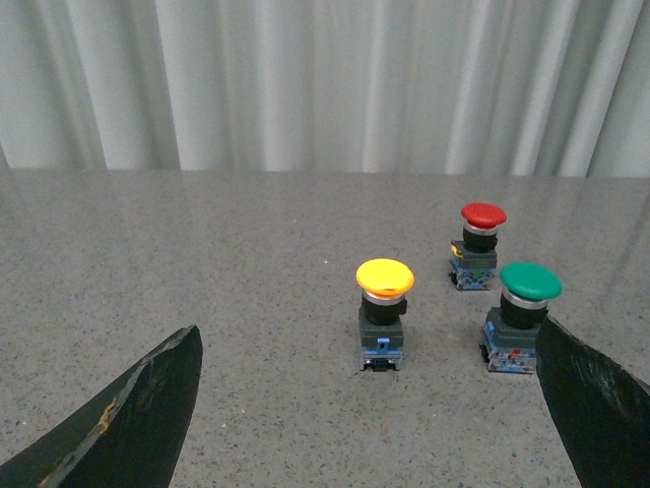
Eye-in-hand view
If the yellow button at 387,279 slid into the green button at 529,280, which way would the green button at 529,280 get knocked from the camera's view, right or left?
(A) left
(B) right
(B) right
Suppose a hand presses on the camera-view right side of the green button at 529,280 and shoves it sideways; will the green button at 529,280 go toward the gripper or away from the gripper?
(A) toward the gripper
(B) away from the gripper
(A) toward the gripper
